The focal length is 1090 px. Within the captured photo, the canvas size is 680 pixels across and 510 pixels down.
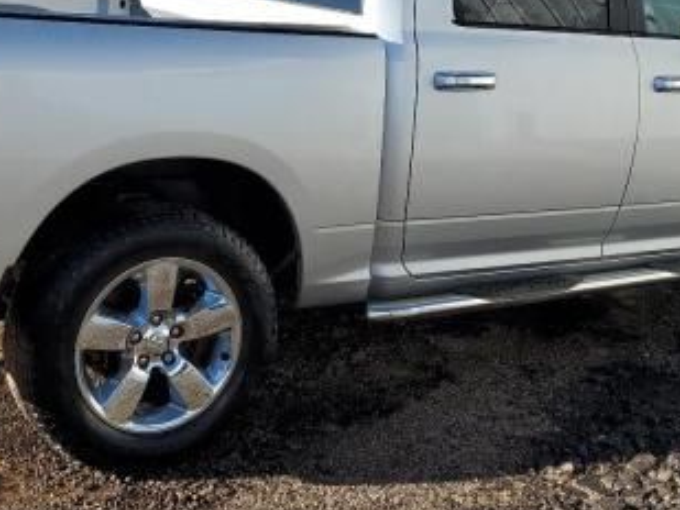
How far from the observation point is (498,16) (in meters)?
3.98

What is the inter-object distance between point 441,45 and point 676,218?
153 centimetres

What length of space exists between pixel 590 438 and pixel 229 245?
1535 millimetres

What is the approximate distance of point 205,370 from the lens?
142 inches

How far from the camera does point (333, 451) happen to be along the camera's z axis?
12.4 feet

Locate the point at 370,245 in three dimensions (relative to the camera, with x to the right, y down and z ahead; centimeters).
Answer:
(11, -4, 385)

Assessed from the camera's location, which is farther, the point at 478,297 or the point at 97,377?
the point at 478,297

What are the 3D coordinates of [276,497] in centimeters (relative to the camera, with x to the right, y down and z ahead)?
(-20, 77, 346)

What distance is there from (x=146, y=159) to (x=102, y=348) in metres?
0.60

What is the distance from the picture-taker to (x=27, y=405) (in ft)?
10.9

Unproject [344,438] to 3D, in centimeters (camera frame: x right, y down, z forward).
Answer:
(1, 65, 390)

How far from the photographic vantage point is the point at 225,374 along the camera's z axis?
3594 millimetres

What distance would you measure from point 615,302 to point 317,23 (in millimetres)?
2406

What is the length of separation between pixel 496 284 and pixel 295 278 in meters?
0.86

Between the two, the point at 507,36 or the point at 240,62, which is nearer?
the point at 240,62

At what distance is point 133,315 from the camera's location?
11.2 feet

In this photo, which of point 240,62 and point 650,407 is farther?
point 650,407

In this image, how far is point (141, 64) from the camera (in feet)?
10.4

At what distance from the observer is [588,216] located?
439 cm

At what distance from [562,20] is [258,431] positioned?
6.31 feet

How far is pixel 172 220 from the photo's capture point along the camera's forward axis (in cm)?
336
